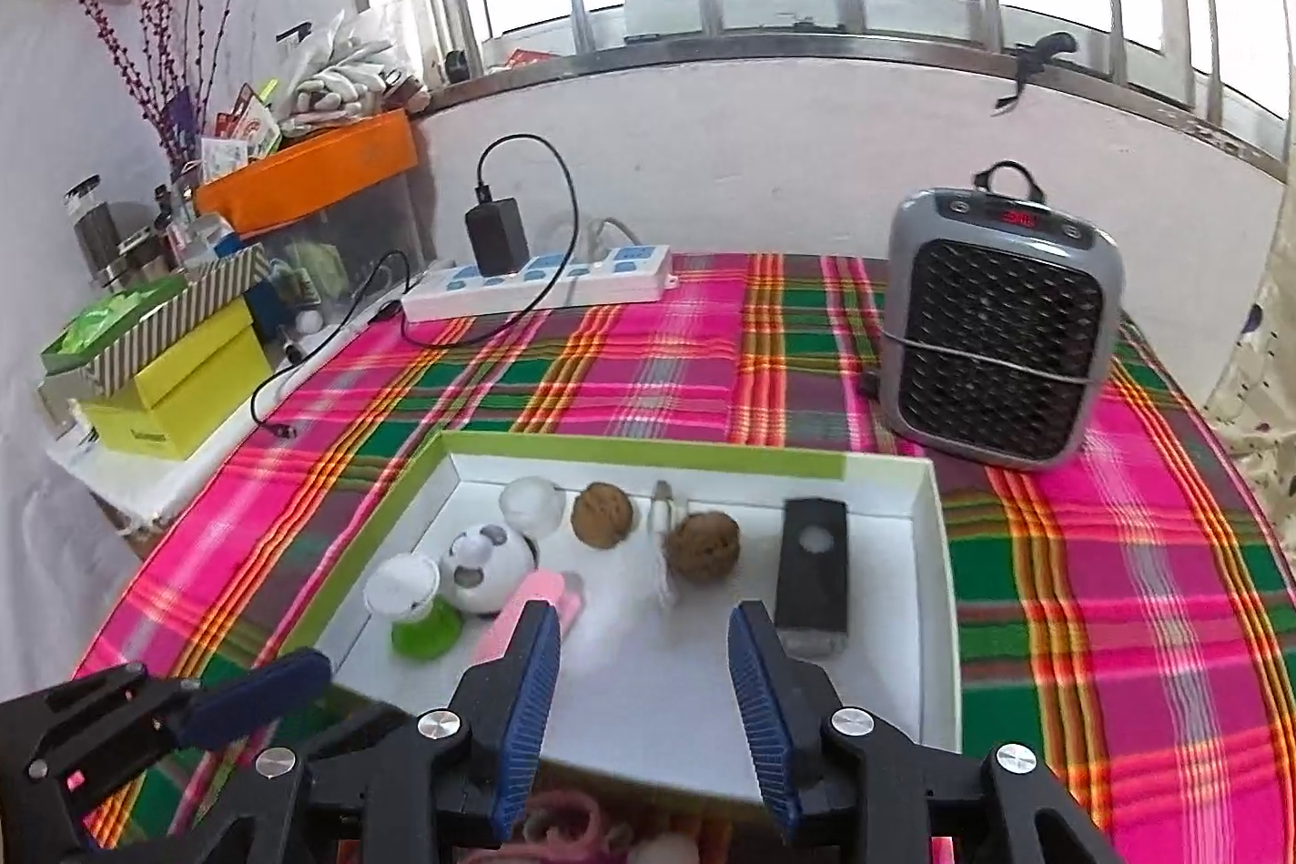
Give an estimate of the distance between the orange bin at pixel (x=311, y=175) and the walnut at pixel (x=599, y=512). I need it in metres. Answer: Around 0.483 m.
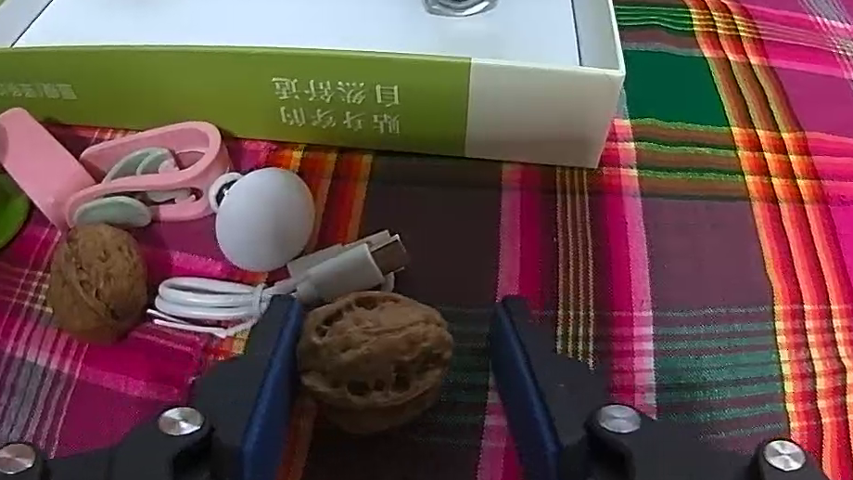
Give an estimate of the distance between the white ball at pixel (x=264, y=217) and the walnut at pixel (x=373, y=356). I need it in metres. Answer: Around 0.043 m.
